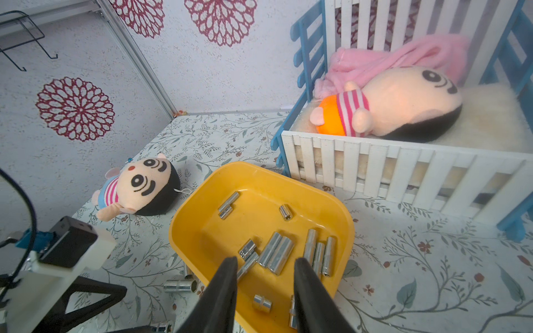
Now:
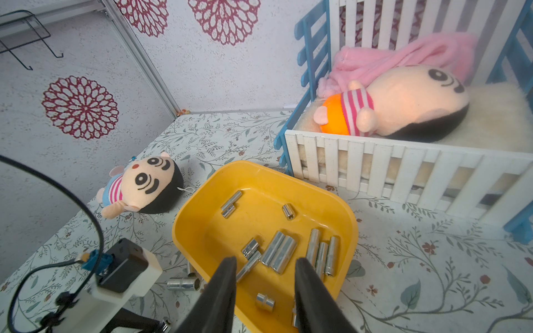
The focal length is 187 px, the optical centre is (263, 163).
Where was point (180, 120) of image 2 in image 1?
[177, 122]
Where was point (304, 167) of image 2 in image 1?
[301, 168]
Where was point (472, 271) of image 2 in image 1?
[467, 270]
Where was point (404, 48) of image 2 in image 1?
[399, 49]
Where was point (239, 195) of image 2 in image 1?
[236, 196]
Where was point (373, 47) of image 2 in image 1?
[368, 48]
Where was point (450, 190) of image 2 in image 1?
[445, 190]
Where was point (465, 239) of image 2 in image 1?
[460, 237]
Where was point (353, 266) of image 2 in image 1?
[350, 266]
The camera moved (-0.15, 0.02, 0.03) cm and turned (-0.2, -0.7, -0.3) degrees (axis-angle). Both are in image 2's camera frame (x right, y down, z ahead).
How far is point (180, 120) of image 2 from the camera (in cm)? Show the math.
In image 1: (177, 122)
Lens distortion: small
Without the rotation = (177, 122) rotated by (0.2, 0.7, 0.3) degrees = (180, 121)
Parallax in y = 121 - 120 = 1 px, too small to triangulate
Estimated depth ≈ 71.6 cm
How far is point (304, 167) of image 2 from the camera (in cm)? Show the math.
In image 1: (301, 168)
Lens distortion: small
Without the rotation = (301, 168) rotated by (0.2, 0.7, 0.3) degrees = (303, 168)
Parallax in x = 303 - 304 = -1 px, too small to triangulate
Estimated depth ≈ 34.4 cm
